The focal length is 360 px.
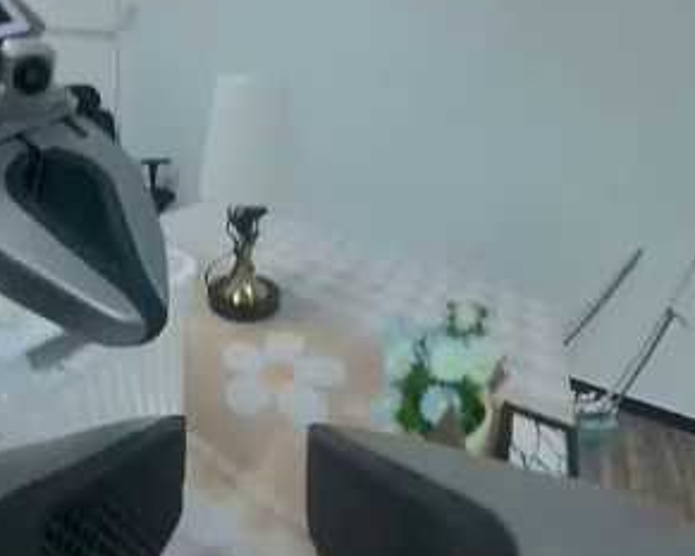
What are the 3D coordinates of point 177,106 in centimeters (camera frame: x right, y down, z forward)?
(-98.8, -104.3, 184.7)

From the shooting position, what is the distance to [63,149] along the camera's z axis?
0.394 feet

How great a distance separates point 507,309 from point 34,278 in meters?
0.819

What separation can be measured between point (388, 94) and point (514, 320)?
1134mm

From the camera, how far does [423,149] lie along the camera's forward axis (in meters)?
1.503

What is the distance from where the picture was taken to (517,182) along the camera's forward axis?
1429 mm

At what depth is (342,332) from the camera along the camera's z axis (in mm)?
612

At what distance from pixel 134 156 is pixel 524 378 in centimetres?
254.7

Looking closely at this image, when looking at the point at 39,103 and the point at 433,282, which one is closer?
the point at 39,103

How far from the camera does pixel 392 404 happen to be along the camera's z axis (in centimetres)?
33.7

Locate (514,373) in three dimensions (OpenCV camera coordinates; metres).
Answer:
(0.277, 0.157, 0.595)

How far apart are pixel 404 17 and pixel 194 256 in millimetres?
1312

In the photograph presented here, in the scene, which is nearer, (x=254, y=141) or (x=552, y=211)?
(x=254, y=141)

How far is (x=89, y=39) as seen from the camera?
1.584 metres

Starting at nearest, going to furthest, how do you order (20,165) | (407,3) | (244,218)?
(20,165) → (244,218) → (407,3)

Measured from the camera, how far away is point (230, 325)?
1.862ft

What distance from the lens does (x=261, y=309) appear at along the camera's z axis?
0.601 metres
